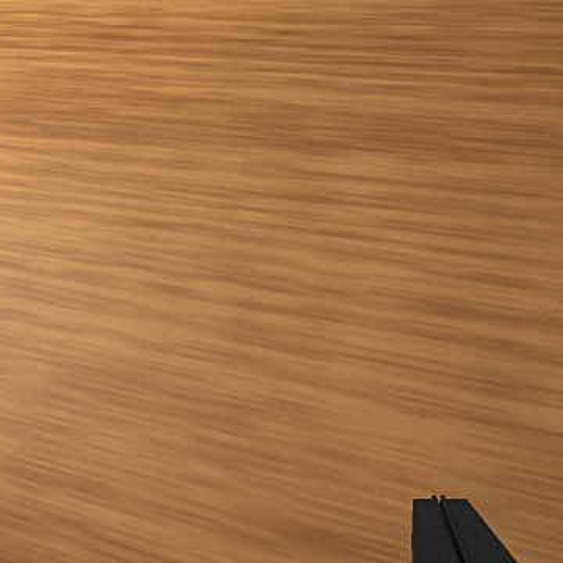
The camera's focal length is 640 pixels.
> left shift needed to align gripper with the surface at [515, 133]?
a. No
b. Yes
a
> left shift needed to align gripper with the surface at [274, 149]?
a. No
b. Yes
b
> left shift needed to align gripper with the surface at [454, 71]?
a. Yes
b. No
b
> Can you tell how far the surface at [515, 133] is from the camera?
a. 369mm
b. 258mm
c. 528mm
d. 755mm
a
